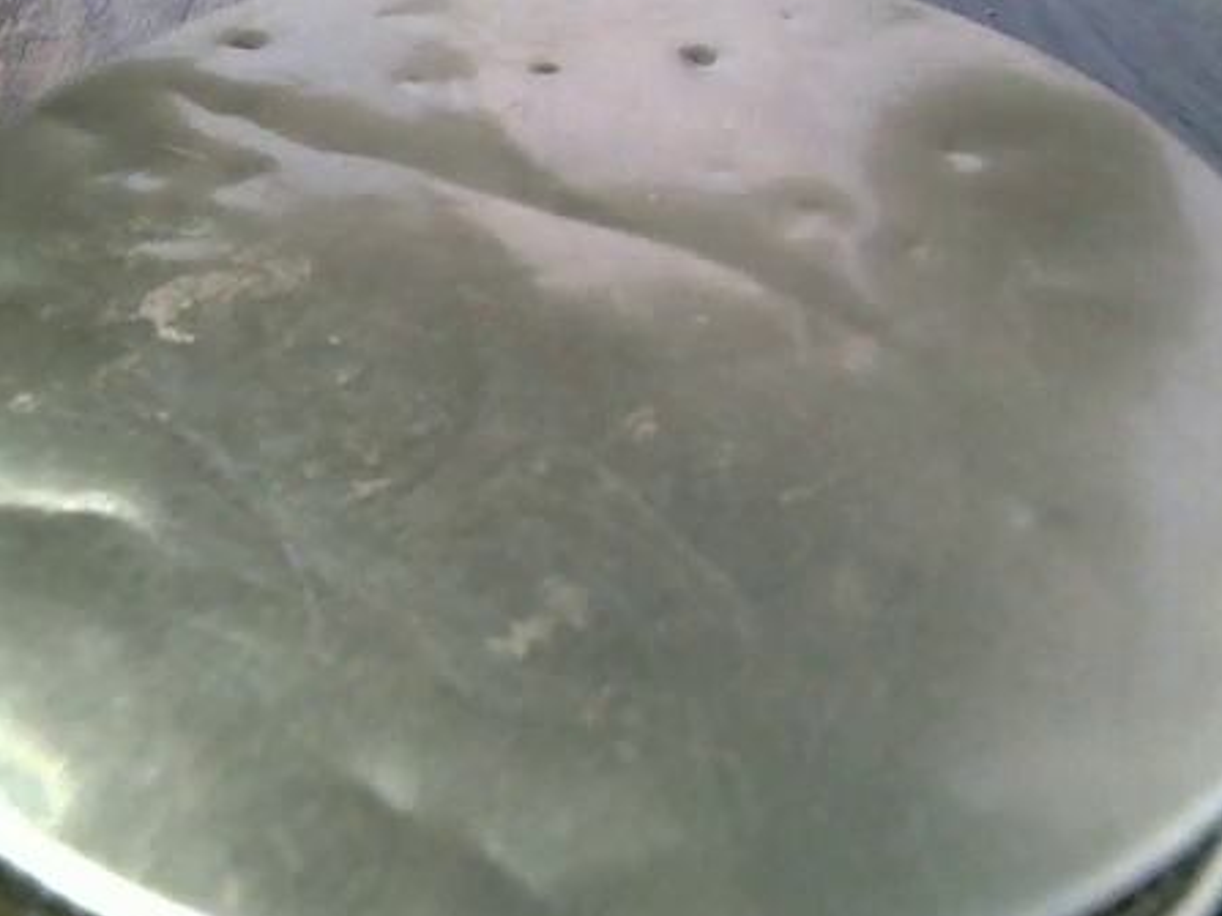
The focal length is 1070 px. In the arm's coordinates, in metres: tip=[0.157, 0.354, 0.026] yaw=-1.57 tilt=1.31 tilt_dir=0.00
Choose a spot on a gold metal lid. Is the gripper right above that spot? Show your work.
Gold metal lid: pixel (556, 452)
Where the gripper would land: (578, 688)
Error right in the picture ≈ -0.002 m
Error up in the picture ≈ -0.015 m (as if seen from straight overhead; perspective puts the point's pixel above the landing spot)
Picture right, in the arm's axes = (cos(yaw), sin(yaw)) = (cos(-1.57), sin(-1.57)) = (0.001, -1.000)
Picture up, in the arm's axes = (-sin(yaw), cos(yaw)) = (1.000, 0.001)
Move = error right * picture right + error up * picture up = -0.002 * (0.001, -1.000) + (-0.015) * (1.000, 0.001) = (-0.015, 0.002) m
Goal = tip + move = (0.157, 0.354) + (-0.015, 0.002) = (0.142, 0.356) m
Length of the move = sqrt((-0.015)^2 + 0.002^2) = 0.015 m
Lined up (within 0.02 m)? 0.015 < 0.02, so yes
